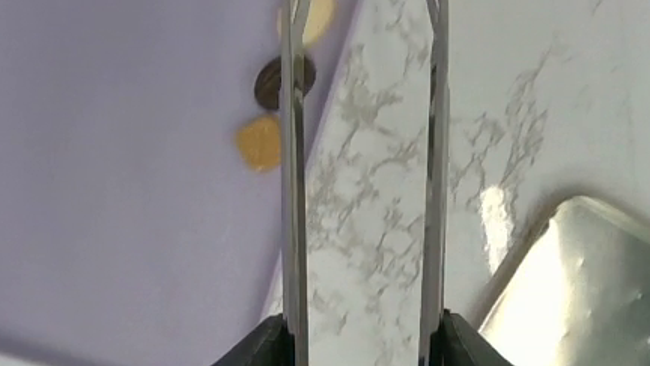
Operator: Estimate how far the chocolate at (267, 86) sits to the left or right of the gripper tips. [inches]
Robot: left 2.0
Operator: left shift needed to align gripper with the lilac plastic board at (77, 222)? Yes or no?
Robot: yes
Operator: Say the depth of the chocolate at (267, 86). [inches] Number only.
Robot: 12.0
